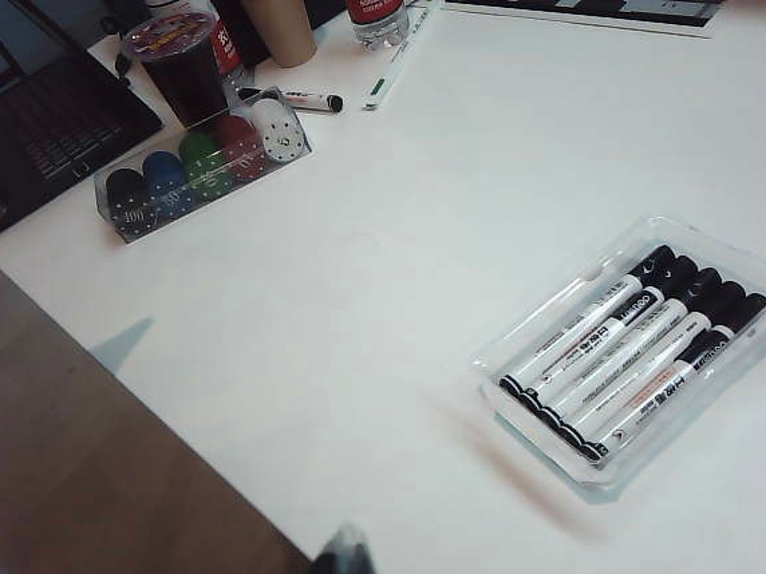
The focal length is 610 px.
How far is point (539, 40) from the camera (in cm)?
62.5
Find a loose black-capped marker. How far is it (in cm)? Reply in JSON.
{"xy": [293, 99], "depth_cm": 65.9}
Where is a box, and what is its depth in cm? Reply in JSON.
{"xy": [595, 482], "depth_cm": 31.2}
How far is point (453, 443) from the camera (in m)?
0.362
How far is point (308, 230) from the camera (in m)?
0.530
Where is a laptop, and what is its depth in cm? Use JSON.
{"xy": [46, 133], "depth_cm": 75.7}
